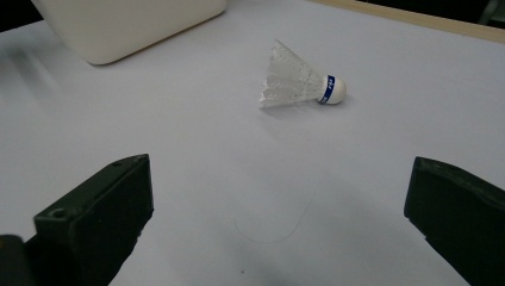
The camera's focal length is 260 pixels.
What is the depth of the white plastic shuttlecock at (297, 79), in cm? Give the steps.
Real size ≈ 7.4 cm
Opposite edges: (269, 73), (345, 91)
Size in the image = √((345 - 269)² + (91 - 73)²) = 78 px
Depth = focal length × real size / size in the image = 260 × 7.4 / 78 = 24.7 cm
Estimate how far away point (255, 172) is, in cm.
20.3
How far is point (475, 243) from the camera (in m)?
0.065
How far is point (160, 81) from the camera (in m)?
0.310
